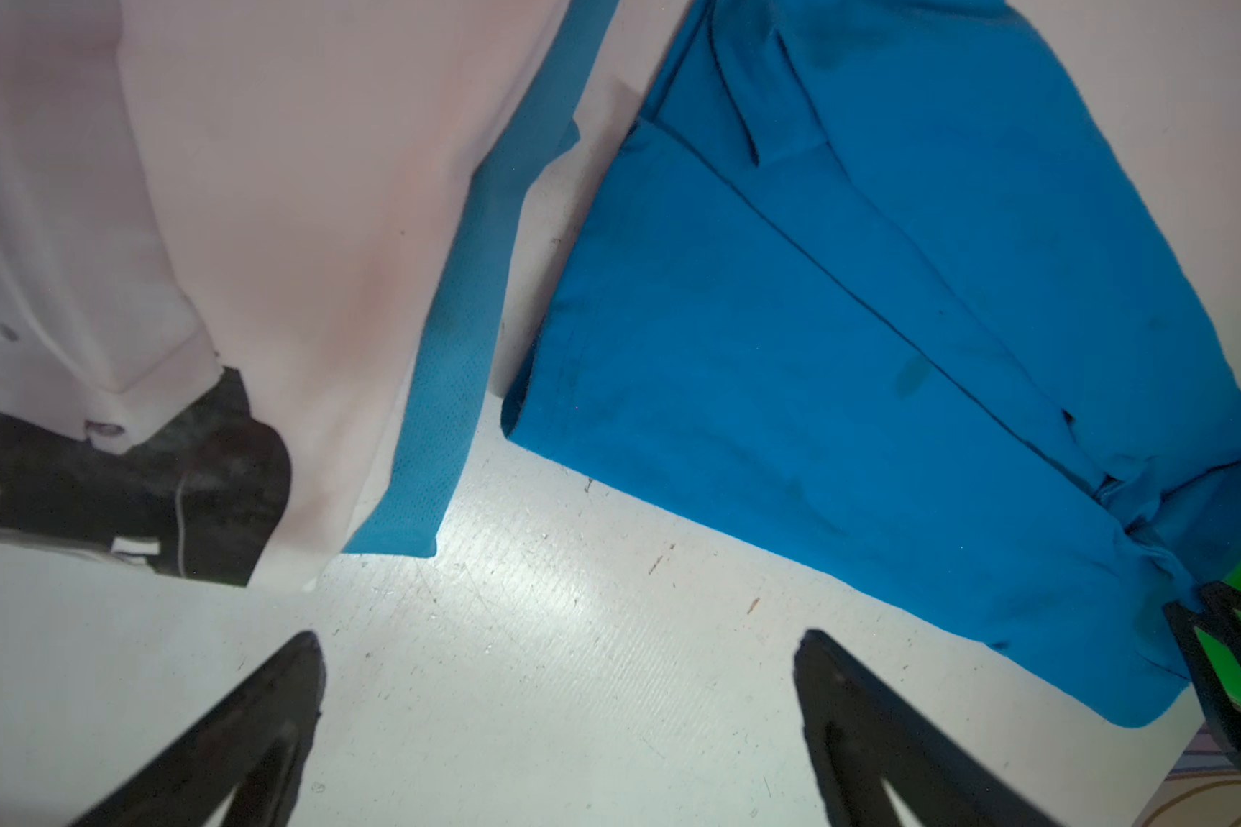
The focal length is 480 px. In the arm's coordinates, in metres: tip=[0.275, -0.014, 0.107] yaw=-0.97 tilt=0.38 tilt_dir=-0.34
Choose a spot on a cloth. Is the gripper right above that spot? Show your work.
Cloth: pixel (878, 349)
Where the gripper would land: (472, 464)
Error right in the picture ≈ 0.192 m
Error up in the picture ≈ 0.032 m
Picture right, in the arm's axes = (cos(yaw), sin(yaw)) = (cos(-0.97), sin(-0.97)) = (0.565, -0.825)
Picture up, in the arm's axes = (-sin(yaw), cos(yaw)) = (0.825, 0.565)
Move = error right × picture right + error up × picture up = 0.192 × (0.565, -0.825) + 0.032 × (0.825, 0.565) = (0.135, -0.140) m
Target = tip + move = (0.275, -0.014) + (0.135, -0.140) = (0.410, -0.154) m
Length of the move = √(0.135² + (-0.140)²) = 0.194 m
Lined up (within 0.02 m)? 0.194 ≥ 0.02, so no
